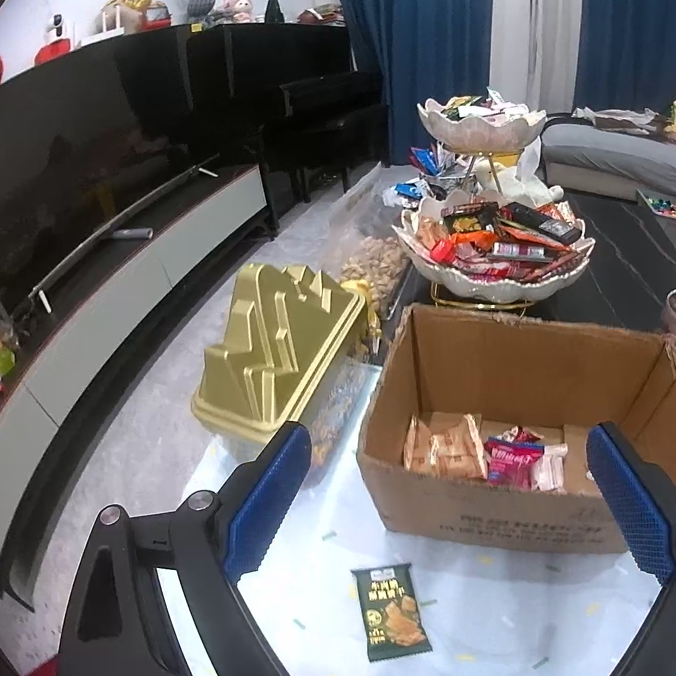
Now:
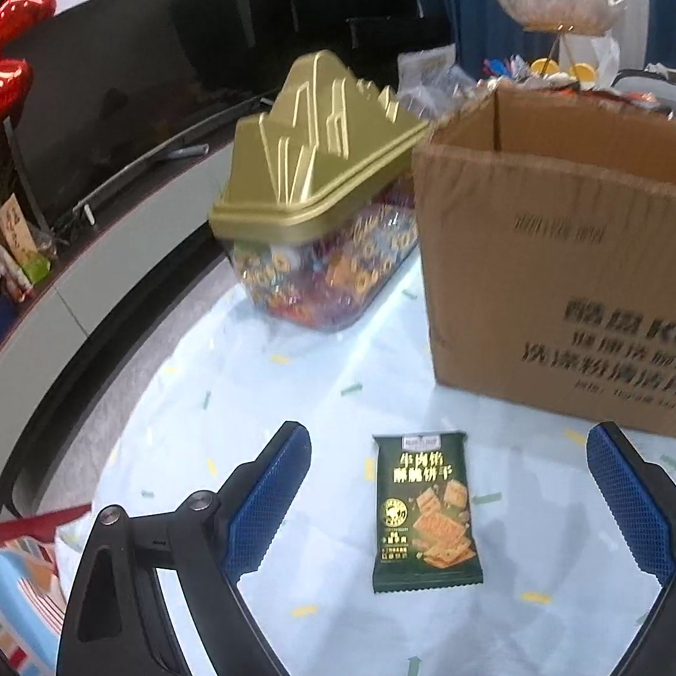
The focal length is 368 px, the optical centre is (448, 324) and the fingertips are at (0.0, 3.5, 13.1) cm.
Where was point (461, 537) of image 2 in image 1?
[415, 628]
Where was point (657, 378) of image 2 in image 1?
[528, 537]
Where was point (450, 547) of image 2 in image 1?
[410, 634]
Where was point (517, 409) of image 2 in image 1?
[442, 543]
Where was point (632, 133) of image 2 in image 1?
[528, 339]
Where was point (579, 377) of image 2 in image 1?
[477, 535]
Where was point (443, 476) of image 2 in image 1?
[399, 594]
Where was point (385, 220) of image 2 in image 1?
[332, 400]
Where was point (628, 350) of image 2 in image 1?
[503, 529]
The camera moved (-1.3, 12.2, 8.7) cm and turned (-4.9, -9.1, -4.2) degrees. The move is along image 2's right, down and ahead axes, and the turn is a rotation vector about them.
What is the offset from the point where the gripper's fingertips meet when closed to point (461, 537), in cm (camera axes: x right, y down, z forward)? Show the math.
Match in image 1: (415, 628)
Lens distortion: too large to triangulate
Depth: about 15.5 cm
Right of the camera: about 0.6 cm
Down from the camera: about 10.2 cm
From the fingertips = (right, down, depth) - fingertips = (0.6, 10.2, 15.5) - (0.0, 3.5, 13.1) = (0.6, 6.7, 2.4) cm
If I closed now, would that point be between the fingertips? no
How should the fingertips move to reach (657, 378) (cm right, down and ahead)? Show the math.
Match in image 1: (528, 537)
Lens distortion: too large to triangulate
Depth: about 15.7 cm
Right of the camera: about 10.2 cm
Down from the camera: about 2.7 cm
From the fingertips = (right, down, depth) - fingertips = (10.2, 2.7, 15.7) - (0.0, 3.5, 13.1) = (10.2, -0.8, 2.6) cm
If I closed now, would that point be between the fingertips? no
